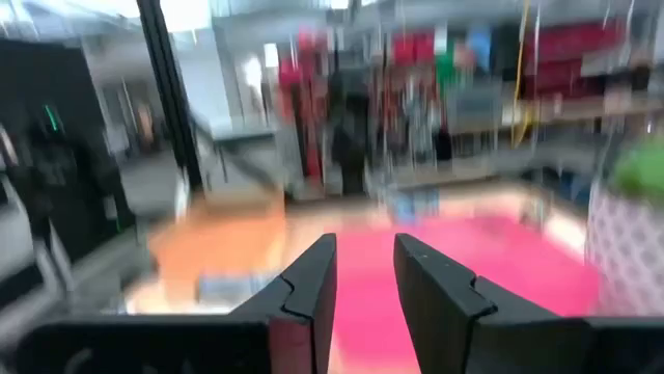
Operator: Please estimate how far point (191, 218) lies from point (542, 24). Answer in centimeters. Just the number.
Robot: 451.4
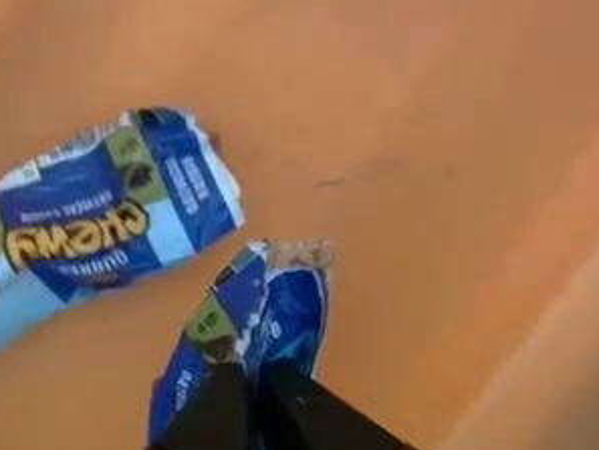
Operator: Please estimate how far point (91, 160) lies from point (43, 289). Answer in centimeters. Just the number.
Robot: 3.2
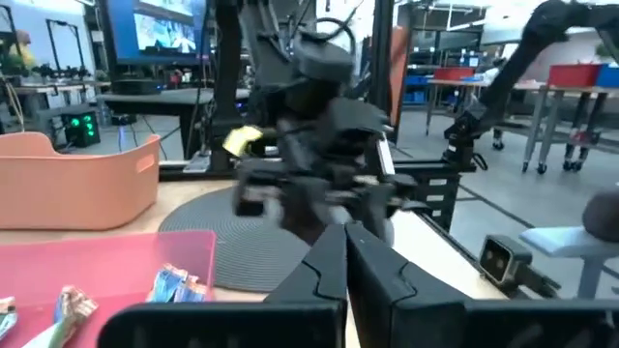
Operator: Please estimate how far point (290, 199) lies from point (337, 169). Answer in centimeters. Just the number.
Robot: 5.9
